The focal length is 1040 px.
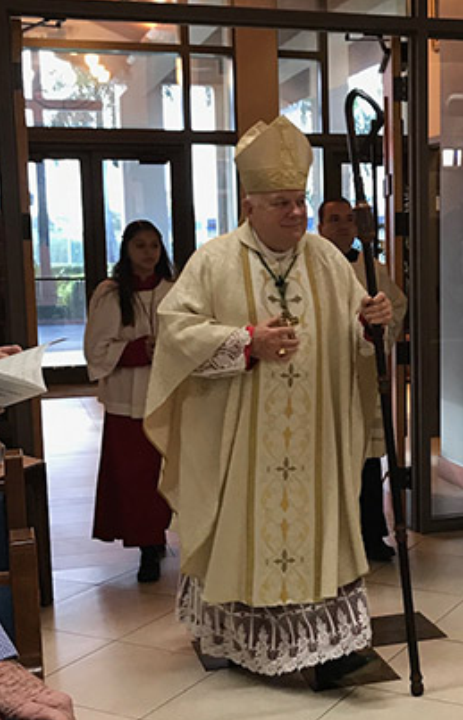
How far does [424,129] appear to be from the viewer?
4847 millimetres

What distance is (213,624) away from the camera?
3337 mm

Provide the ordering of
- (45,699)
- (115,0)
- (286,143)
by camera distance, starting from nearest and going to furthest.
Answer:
(45,699)
(286,143)
(115,0)

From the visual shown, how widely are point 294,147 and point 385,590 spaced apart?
1965mm

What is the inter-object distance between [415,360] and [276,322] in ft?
6.58

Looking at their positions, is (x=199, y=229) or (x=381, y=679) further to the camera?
(x=199, y=229)

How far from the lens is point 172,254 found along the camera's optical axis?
10.1 meters

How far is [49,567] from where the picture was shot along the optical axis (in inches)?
167

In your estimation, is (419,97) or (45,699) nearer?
(45,699)

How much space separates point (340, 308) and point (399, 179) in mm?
1901

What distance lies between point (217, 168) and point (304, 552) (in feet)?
24.1

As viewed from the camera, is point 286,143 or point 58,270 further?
point 58,270

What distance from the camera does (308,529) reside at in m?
3.21

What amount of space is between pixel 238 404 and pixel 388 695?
1014 millimetres

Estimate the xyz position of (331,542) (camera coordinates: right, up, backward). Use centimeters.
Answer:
(31, -56, -317)

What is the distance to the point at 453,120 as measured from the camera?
16.9 feet

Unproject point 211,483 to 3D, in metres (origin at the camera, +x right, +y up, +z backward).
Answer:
(-0.06, -0.39, -3.26)

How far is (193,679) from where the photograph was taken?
3365 mm

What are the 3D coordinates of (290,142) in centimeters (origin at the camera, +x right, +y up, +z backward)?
(18, 66, -317)

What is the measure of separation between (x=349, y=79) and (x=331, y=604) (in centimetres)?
499

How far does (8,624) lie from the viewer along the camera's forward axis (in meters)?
1.78

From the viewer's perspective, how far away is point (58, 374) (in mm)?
11363

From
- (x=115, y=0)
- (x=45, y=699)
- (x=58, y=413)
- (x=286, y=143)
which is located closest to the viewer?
(x=45, y=699)
